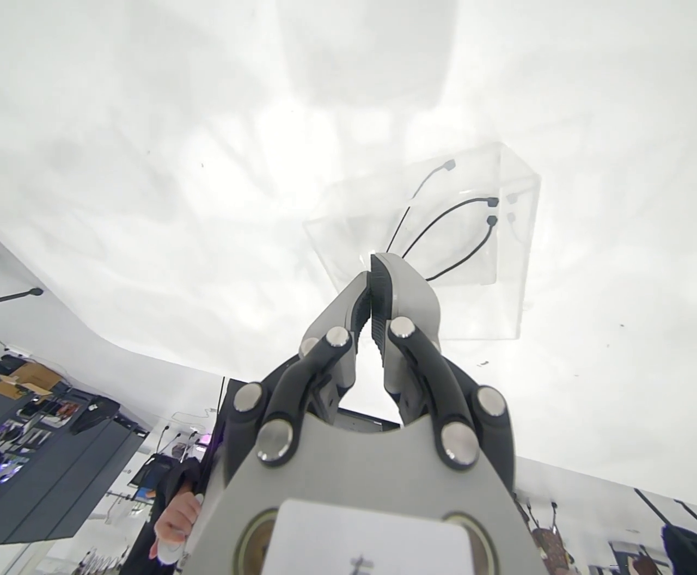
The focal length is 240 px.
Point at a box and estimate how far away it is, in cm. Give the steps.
Position in the image: (354, 222)
Edge pixels: (311, 243), (531, 240)
Size in pixels = √((531 - 311)² + (243 - 240)²) = 220 px
Actual size ≈ 13.5 cm
Depth = focal length × actual size / size in pixels = 240 × 13.5 / 220 = 14.7 cm
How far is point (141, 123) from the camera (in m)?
0.13
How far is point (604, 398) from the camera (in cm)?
22.6
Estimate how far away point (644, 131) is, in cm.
9.9
